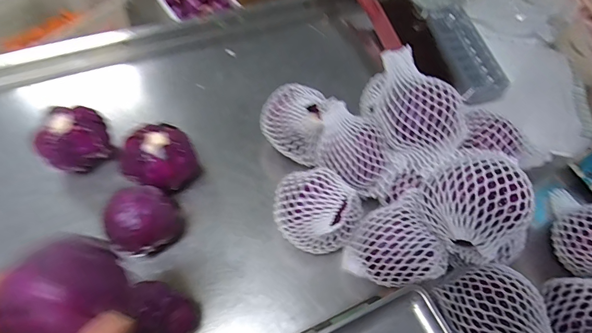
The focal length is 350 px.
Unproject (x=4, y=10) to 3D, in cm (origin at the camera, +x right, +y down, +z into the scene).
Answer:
(-138.8, -74.3, 166.9)

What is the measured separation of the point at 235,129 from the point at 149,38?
0.302 metres

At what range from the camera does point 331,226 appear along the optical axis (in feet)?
1.464

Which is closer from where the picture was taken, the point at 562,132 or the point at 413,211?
the point at 413,211

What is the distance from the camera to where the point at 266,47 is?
824mm

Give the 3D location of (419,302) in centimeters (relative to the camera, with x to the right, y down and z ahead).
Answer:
(14.8, 16.3, 41.9)

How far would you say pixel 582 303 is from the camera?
45.8 centimetres

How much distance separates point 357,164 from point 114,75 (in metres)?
0.534

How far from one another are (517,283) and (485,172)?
16.5 centimetres

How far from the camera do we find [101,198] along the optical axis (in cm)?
58.3

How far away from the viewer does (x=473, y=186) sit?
406mm

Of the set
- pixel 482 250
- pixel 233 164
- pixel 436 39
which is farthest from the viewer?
pixel 436 39

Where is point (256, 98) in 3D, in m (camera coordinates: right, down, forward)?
(-0.082, -0.143, 0.730)

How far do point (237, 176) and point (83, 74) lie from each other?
1.327 feet

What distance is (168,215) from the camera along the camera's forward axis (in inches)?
20.10

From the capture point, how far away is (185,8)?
1.842 meters

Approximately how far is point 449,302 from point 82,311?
42.7cm

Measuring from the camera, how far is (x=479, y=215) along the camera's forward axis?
40.0cm

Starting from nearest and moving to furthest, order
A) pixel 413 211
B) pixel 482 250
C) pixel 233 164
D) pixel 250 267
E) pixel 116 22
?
1. pixel 482 250
2. pixel 413 211
3. pixel 250 267
4. pixel 233 164
5. pixel 116 22

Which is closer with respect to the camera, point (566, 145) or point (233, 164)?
point (233, 164)

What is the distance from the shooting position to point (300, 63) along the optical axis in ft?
2.613

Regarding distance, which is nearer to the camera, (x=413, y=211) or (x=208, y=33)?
(x=413, y=211)

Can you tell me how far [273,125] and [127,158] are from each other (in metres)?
0.232
